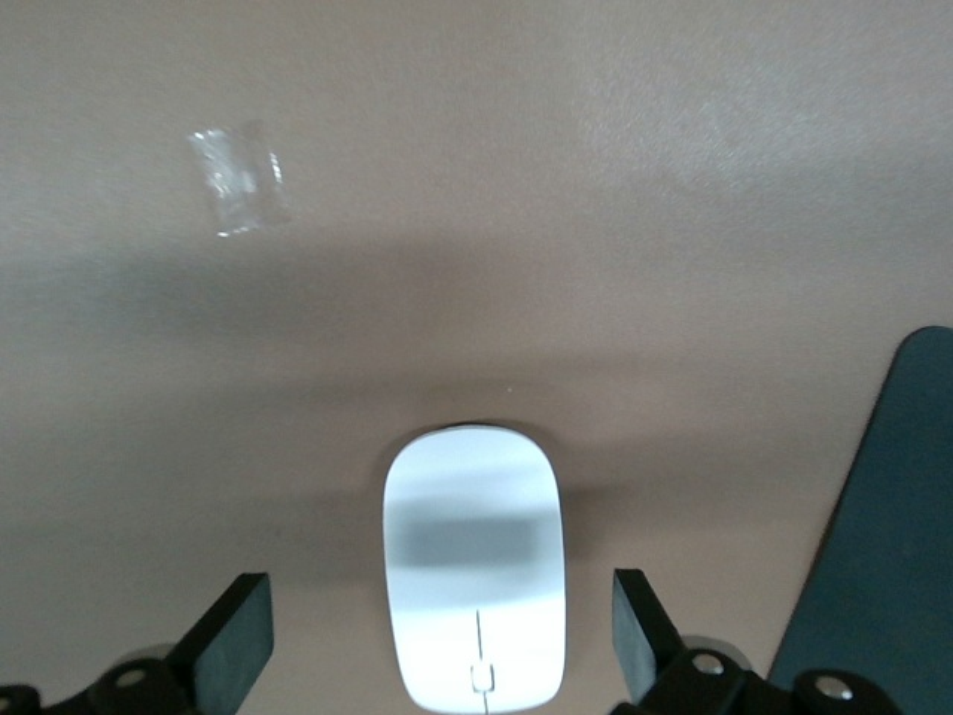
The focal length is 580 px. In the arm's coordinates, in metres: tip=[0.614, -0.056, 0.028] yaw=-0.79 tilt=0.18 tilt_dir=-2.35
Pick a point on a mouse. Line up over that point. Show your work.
Mouse: at (474, 566)
Spot straight below the gripper: (449, 534)
Offset right in the picture ≈ 0.007 m
Offset up in the picture ≈ -0.011 m
Picture right, in the arm's axes = (cos(yaw), sin(yaw)) = (cos(-0.79), sin(-0.79)) = (0.704, -0.710)
Picture up, in the arm's axes = (-sin(yaw), cos(yaw)) = (0.710, 0.704)
Move = offset right * picture right + offset up * picture up = 0.007 * (0.704, -0.710) + (-0.011) * (0.710, 0.704) = (-0.003, -0.013) m
Goal = tip + move = (0.614, -0.056) + (-0.003, -0.013) = (0.611, -0.069) m
Length of the move = sqrt((-0.003)^2 + (-0.013)^2) = 0.013 m
Lined up to begin with (within 0.02 m)? 0.013 < 0.02, so yes
